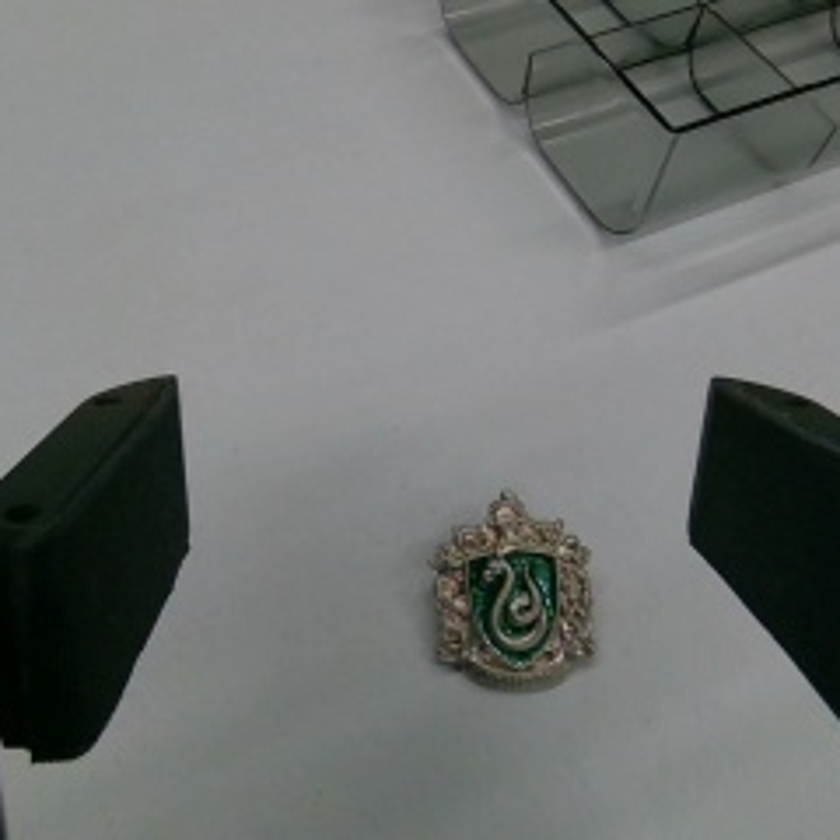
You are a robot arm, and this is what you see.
The width across the small metal crest badge works out to 3.2 cm.
Along the camera's viewing axis, the small metal crest badge is 15.9 cm out.
